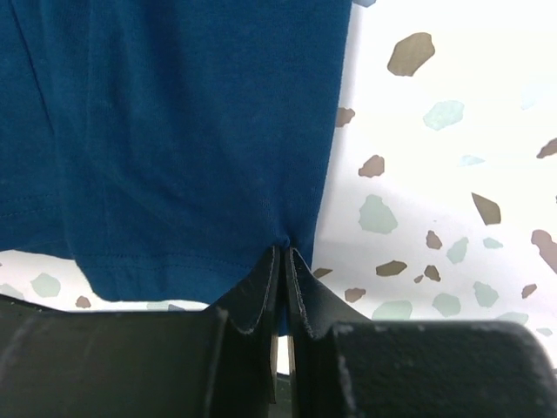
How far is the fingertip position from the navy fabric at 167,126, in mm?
70 mm
